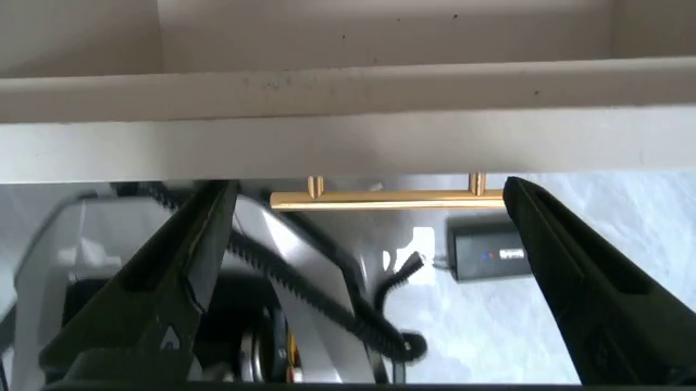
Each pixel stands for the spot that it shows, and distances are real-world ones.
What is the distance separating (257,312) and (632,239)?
2.472 ft

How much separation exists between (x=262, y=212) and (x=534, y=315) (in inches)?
25.03

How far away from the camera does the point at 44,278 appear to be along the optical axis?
1.558 feet

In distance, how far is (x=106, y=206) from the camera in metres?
0.450

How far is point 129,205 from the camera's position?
44.6cm

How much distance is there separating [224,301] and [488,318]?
55.5 cm

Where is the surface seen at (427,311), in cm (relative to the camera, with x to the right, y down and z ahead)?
(17.8, 24.7, 75.2)

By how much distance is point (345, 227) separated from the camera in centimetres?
71.1

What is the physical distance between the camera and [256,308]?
1.621ft

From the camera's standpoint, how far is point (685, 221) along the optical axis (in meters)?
0.713

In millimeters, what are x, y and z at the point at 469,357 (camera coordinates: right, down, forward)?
(278, 362, 784)

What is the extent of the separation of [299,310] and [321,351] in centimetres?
7.5

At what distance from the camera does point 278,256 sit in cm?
45.2

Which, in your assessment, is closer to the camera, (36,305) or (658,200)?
(36,305)

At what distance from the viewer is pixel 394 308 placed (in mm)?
753

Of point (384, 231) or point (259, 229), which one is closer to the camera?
point (259, 229)

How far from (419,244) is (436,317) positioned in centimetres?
17.4

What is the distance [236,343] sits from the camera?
530mm

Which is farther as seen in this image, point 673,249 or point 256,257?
point 673,249

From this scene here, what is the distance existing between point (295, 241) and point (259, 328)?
197mm

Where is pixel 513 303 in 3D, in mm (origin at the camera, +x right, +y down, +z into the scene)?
(357, 228, 741)
